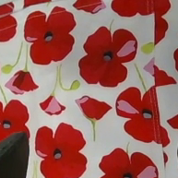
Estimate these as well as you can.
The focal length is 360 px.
Question: Camera distance of point <37, 24>?
Options: 5.4 inches | 15.4 inches | 10.9 inches | 7.7 inches
Answer: 15.4 inches

Question: Point <111, 115> — depth?
Options: 26.7 inches | 13.7 inches | 7.0 inches
Answer: 13.7 inches

Question: Point <63, 94> is how far from the camera?
Options: 8.2 inches | 14.5 inches
Answer: 14.5 inches

Question: Could you tell me how far apart point <37, 24> and point <63, 94> really are?
Options: 1.1 inches | 1.6 inches | 2.3 inches | 3.3 inches
Answer: 3.3 inches

Question: How far off is point <175, 137> from point <177, 39>?
Options: 2.0 inches | 1.1 inches | 3.5 inches
Answer: 3.5 inches

Question: Between point <83, 67> and point <136, 70>, what's the distance?
Options: 2.2 inches | 4.7 inches
Answer: 2.2 inches

